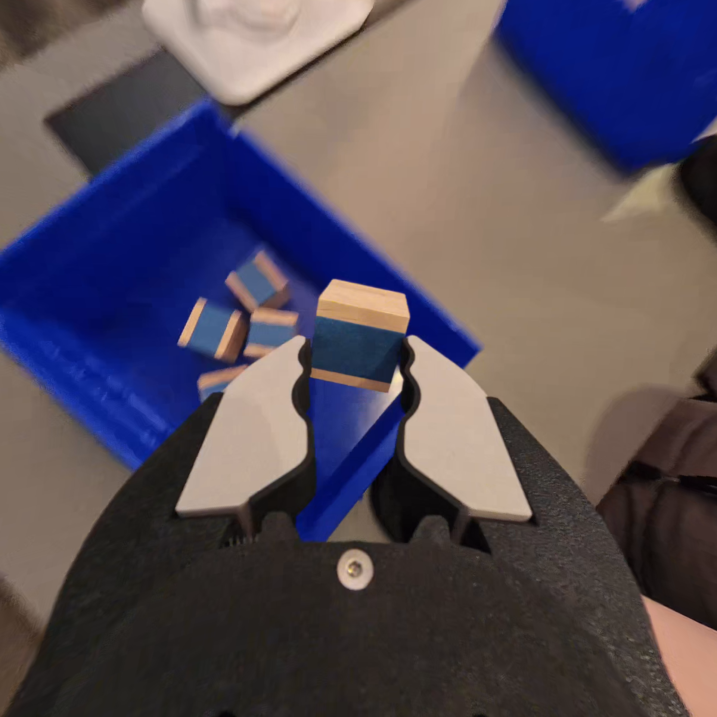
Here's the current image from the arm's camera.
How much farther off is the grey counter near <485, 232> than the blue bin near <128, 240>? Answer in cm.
10.5 cm
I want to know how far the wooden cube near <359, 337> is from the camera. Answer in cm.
12.9 cm
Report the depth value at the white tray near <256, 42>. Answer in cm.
34.6 cm
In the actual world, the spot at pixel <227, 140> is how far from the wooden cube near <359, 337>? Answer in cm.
22.7 cm
